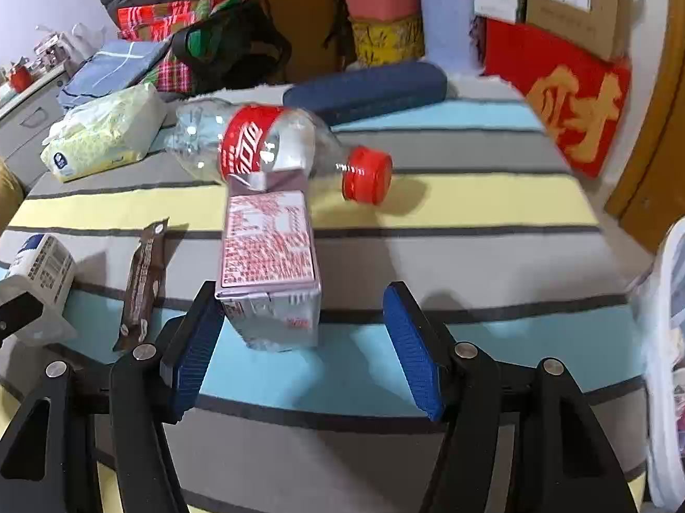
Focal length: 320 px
Query: For a robot that picked up the dark blue case at (376, 91), which way would it carry it to reach the carton at (269, 276), left or right in the frame?
[A] right
[B] left
Result: B
Query: Can you confirm whether the carton at (269, 276) is wider than 5 cm?
[A] Yes
[B] No
Result: B
Query: Which way, left or right, should the red-capped plastic bottle be dragged across the image to reach the dark blue case at (376, 91)?
[A] left
[B] right
Result: B
Query: Choose farther or closer: relative to the camera, which way must the red-capped plastic bottle move to reach the carton at (269, 276)?
[A] farther
[B] closer
Result: B
